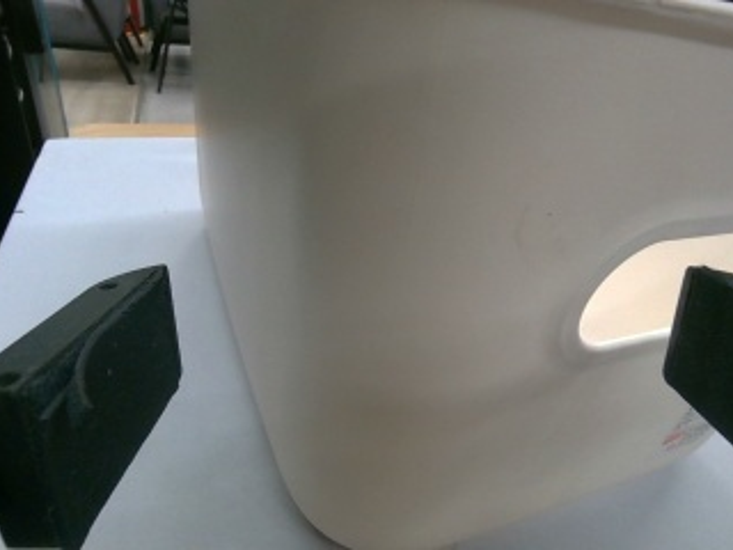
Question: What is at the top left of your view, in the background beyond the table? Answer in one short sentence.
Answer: There are chairs with dark legs standing on the floor.

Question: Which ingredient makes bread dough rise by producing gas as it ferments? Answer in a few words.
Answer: Yeast

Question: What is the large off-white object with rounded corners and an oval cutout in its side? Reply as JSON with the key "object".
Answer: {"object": "plastic bin"}

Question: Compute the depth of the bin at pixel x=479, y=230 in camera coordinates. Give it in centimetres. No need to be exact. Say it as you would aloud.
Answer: Eight centimetres

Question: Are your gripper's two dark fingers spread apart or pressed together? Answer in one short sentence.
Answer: The two fingers are spread apart.

